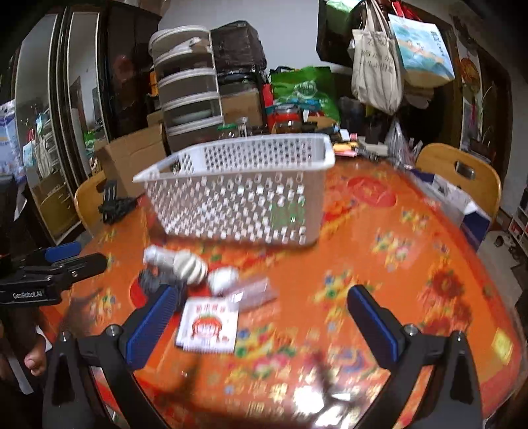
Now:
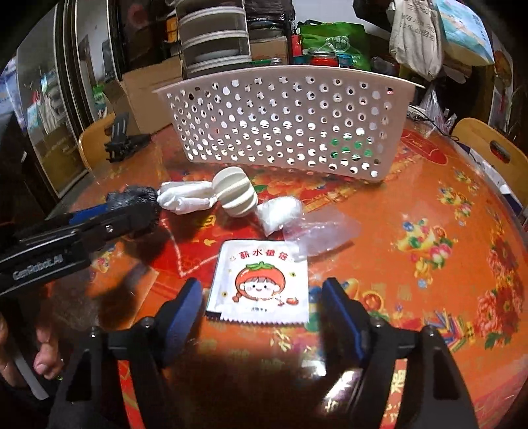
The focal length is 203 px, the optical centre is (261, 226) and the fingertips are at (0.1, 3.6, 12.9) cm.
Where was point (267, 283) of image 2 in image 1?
[211, 326]
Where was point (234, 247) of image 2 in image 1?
[193, 303]
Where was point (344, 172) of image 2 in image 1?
[278, 242]
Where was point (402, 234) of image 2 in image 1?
[321, 288]
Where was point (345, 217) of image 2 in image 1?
[271, 280]
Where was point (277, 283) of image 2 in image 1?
[217, 327]
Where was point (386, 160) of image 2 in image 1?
[312, 228]
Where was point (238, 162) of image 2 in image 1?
[201, 236]
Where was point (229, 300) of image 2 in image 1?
[188, 338]
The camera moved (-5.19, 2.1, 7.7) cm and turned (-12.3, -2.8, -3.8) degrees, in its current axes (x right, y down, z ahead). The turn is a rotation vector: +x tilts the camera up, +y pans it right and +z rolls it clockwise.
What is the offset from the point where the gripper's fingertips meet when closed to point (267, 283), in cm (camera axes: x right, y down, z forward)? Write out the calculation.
Match in image 1: (211, 326)
Lens distortion: too large to triangulate
Estimated depth: about 13.0 cm
Right of the camera = (x - centre x) * depth / focal length = (267 - 261) * 13.0 / 203 = 0.4 cm
Down from the camera = (y - centre y) * depth / focal length = (283 - 226) * 13.0 / 203 = 3.7 cm
From the fingertips = (right, down, depth) - fingertips = (0.4, 3.7, 13.0) - (0.1, 3.6, 12.9) = (0.3, 0.1, 0.1) cm
Between the fingers? yes
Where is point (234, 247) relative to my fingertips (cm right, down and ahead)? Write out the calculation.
Match in image 1: (193, 303)
Lens distortion: too large to triangulate
Estimated depth: about 15.5 cm
Right of the camera = (x - centre x) * depth / focal length = (234 - 261) * 15.5 / 203 = -2.1 cm
Down from the camera = (y - centre y) * depth / focal length = (247 - 226) * 15.5 / 203 = 1.6 cm
From the fingertips = (right, down, depth) - fingertips = (-2.1, 1.6, 15.5) - (0.1, 3.6, 12.9) = (-2.2, -2.0, 2.6) cm
Between the fingers? no
